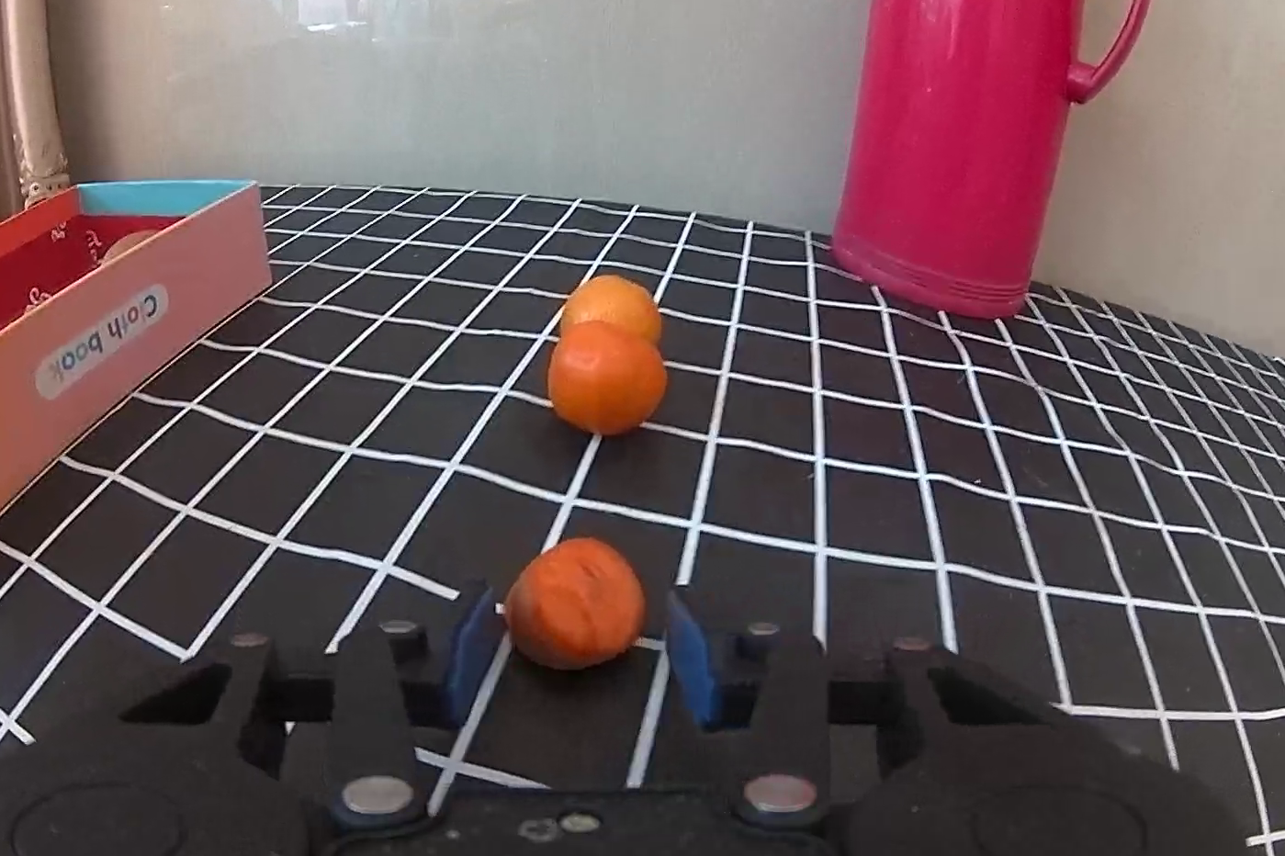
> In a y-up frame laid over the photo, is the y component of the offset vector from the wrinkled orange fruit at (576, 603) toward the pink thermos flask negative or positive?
positive
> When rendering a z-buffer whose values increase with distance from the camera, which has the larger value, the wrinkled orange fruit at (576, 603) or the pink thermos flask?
the pink thermos flask
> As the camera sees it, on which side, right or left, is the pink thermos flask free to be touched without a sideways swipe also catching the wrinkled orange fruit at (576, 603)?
right
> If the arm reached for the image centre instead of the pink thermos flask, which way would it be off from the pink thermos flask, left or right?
left
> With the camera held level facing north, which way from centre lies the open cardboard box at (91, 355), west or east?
west
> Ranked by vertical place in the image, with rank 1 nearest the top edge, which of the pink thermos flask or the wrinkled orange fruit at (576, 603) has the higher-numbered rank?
the wrinkled orange fruit
